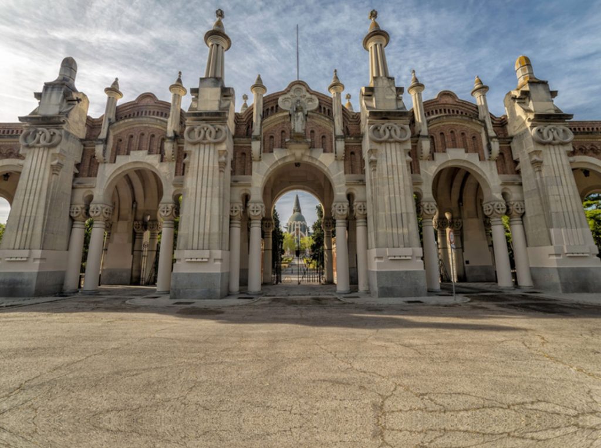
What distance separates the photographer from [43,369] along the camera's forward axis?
4090 mm

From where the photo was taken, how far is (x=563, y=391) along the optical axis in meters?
3.30

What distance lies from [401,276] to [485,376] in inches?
348

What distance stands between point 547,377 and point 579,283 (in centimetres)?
1387

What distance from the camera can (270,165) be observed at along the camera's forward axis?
49.5 feet

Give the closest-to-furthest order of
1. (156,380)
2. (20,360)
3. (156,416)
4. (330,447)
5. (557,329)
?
(330,447), (156,416), (156,380), (20,360), (557,329)

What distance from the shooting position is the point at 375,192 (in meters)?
13.3

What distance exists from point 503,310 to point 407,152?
8.46 meters

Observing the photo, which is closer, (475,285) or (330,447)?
(330,447)

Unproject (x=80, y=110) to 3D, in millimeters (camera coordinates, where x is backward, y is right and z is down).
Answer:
(-15750, -13425, -6936)

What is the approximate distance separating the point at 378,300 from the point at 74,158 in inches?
729

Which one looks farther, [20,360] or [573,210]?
[573,210]

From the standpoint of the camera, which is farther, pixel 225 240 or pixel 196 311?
pixel 225 240

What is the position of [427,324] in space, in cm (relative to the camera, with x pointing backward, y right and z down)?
(-696, 342, 272)

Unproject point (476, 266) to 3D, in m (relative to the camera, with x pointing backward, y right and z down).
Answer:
(-20.08, 13.70, 3.28)

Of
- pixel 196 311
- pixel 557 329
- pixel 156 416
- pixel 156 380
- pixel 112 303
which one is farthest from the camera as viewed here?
pixel 112 303

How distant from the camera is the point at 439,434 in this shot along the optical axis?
245 cm

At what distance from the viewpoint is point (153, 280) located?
70.3ft

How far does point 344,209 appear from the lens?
14.4 m

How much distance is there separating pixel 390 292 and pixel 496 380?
344 inches

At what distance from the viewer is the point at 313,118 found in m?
15.6

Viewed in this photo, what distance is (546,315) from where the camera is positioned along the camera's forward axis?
7953 millimetres

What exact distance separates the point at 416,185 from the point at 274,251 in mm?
13510
